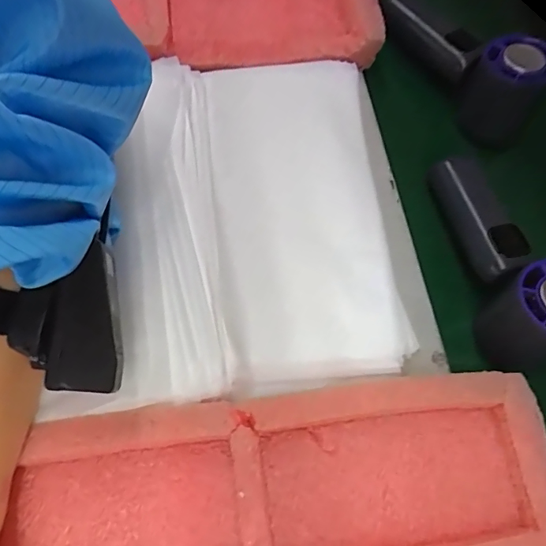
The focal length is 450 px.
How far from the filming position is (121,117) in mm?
224

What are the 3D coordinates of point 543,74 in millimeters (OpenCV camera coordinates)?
(194, -142, 337)

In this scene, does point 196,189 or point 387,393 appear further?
point 196,189

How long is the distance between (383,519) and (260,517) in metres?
0.07

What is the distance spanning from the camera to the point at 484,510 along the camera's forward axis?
0.25 metres

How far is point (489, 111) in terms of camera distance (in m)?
0.38

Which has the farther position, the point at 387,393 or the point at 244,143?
the point at 244,143

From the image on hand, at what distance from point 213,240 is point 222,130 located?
0.09m

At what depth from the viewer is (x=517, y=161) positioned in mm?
419

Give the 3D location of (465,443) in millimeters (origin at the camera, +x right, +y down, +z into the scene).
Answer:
(112, 100, 262)

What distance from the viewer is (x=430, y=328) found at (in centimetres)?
30.1

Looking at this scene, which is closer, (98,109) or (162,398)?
(98,109)

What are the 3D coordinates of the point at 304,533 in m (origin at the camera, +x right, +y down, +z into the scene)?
(0.016, 0.138, 0.233)

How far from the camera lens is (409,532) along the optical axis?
0.788ft

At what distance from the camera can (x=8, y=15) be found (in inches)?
7.18

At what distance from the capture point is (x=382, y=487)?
0.25 metres

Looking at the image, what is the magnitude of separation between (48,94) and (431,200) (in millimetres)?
282

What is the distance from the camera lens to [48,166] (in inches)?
7.88

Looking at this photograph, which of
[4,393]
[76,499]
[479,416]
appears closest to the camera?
[4,393]

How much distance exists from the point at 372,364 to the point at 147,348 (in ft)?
0.43

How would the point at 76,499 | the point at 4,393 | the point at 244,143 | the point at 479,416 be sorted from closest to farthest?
the point at 4,393
the point at 76,499
the point at 479,416
the point at 244,143

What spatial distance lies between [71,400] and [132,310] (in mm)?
58

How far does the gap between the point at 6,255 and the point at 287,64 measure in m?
0.27
